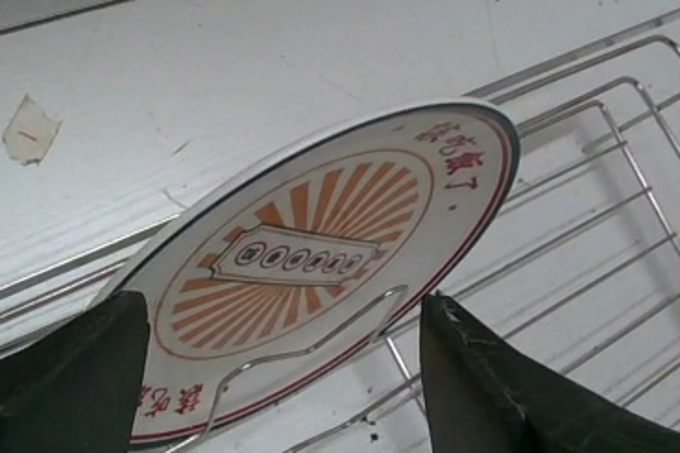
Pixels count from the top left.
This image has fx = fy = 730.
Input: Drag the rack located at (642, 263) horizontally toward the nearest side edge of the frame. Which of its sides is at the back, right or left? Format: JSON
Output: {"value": "left"}
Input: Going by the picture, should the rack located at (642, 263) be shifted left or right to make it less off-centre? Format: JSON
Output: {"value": "left"}
